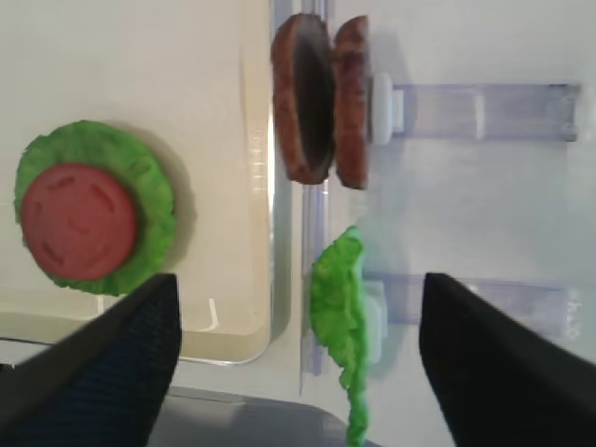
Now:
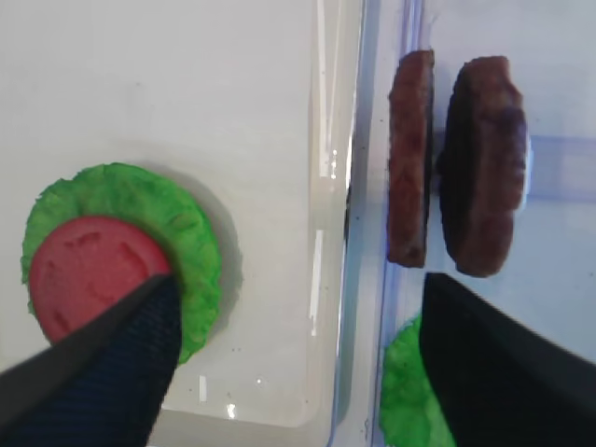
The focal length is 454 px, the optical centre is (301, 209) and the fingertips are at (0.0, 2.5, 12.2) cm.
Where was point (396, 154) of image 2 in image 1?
[276, 91]
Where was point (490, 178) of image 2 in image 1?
[341, 105]
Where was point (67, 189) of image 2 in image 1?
[46, 143]
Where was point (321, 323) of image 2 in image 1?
[264, 249]
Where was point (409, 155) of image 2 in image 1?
[282, 90]
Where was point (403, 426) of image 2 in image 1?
[331, 327]
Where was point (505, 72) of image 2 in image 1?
[358, 26]
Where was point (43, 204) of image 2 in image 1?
[28, 156]
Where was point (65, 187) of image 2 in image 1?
[45, 141]
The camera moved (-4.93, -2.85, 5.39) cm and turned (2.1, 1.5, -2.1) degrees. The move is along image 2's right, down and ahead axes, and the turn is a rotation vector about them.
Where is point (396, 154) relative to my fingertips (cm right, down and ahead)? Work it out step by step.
In image 1: (276, 91)
Lens distortion: small
Without the rotation = (276, 91) rotated by (-2.1, -1.5, 2.1) degrees = (268, 107)
Parallax in x = 268 − 396 = -128 px
Pixels from centre = 268 − 301 = -33 px
Depth = (focal length × move right − pixels from centre × move ahead) / parallax = (454 × (-4.93) − (-33) × 5.39) / (-128) = (-2238.22 − (-177.87)) / (-128) = -2060.35 / (-128) = 16.1 cm
Right of the camera = (x − centre x) × depth / focal length = (396 − 301) × 16.1 / 454 = 3.4 cm
Down from the camera = (y − centre y) × depth / focal length = (154 − 209) × 16.1 / 454 = -2.0 cm
From the fingertips = (right, down, depth) − fingertips = (3.4, -2.0, 16.1) − (0.0, 2.5, 12.2) = (3.4, -4.5, 3.9) cm
If I closed now, would that point be between the fingertips? no
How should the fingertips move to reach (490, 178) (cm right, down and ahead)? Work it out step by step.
In image 1: (341, 105)
Lens distortion: small
Without the rotation = (341, 105) rotated by (-2.1, -1.5, 2.1) degrees = (332, 124)
Parallax in x = 332 − 490 = -158 px
Pixels from centre = 332 − 301 = 31 px
Depth = (focal length × move right − pixels from centre × move ahead) / parallax = (454 × (-4.93) − 31 × 5.39) / (-158) = (-2238.22 − 167.09) / (-158) = -2405.31 / (-158) = 15.2 cm
Right of the camera = (x − centre x) × depth / focal length = (490 − 301) × 15.2 / 454 = 6.3 cm
Down from the camera = (y − centre y) × depth / focal length = (178 − 209) × 15.2 / 454 = -1.0 cm
From the fingertips = (right, down, depth) − fingertips = (6.3, -1.0, 15.2) − (0.0, 2.5, 12.2) = (6.3, -3.5, 3.0) cm
If I closed now, would that point be between the fingertips? no
